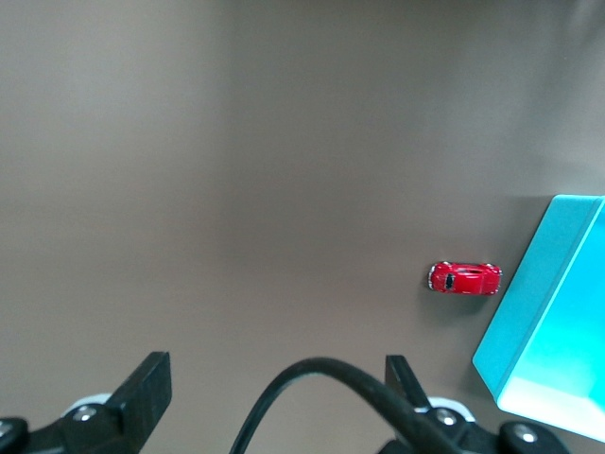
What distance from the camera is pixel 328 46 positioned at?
478mm

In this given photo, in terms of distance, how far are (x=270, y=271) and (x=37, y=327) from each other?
0.38 metres

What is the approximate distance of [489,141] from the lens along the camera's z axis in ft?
1.67

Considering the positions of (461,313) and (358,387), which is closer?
(358,387)

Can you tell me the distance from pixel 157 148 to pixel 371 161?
0.30 meters

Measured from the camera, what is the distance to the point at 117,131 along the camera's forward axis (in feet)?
1.65

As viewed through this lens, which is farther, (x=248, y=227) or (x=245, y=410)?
(x=245, y=410)

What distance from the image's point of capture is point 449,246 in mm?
541

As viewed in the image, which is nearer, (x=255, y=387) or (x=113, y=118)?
(x=113, y=118)

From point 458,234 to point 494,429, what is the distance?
0.35 meters

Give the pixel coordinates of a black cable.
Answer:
(321,366)

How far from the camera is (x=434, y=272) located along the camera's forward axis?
1.769 feet

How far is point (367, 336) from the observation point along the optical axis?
571 millimetres

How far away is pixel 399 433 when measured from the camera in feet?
0.32

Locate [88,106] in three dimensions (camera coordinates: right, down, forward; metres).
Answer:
(-0.295, -0.166, 0.494)

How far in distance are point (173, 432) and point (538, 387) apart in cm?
60.8

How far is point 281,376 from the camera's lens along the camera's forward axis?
0.29 meters

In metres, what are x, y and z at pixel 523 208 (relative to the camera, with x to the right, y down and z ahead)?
(0.318, -0.029, 0.529)
